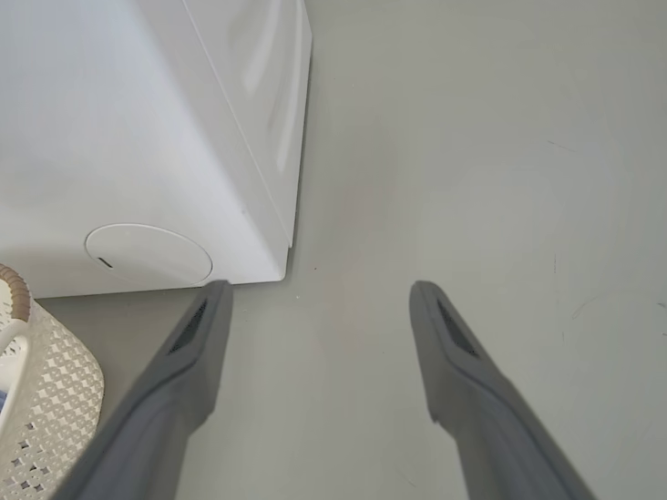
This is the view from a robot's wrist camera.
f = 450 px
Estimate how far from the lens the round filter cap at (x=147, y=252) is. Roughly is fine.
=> Maybe 368 mm.
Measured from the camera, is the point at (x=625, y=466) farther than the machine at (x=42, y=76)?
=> yes
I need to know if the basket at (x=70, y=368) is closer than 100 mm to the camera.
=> no
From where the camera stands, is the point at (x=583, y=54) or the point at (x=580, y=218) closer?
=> The point at (x=580, y=218) is closest.
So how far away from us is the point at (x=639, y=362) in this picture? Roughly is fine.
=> Roughly 332 mm from the viewpoint.
